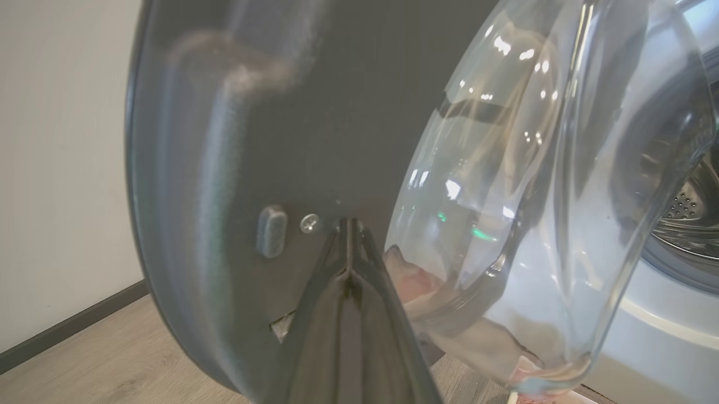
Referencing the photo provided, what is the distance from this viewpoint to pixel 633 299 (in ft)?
1.33

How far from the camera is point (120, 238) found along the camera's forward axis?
619 mm

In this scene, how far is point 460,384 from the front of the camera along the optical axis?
1.764 feet

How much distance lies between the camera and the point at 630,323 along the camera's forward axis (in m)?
0.41

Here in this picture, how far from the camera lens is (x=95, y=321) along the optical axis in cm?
58.9

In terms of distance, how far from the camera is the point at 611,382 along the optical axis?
1.521 ft

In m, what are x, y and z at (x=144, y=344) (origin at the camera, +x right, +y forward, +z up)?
(-0.450, 0.561, -0.314)

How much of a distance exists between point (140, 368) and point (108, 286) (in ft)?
0.74

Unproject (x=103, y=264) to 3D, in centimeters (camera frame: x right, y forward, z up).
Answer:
(-57.9, 60.7, -15.8)

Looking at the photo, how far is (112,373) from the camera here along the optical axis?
1.656 feet

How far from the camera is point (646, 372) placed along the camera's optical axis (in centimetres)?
41.7

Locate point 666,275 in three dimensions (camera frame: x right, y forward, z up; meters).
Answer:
(0.438, 0.368, -0.114)

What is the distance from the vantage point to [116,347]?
54.8 cm
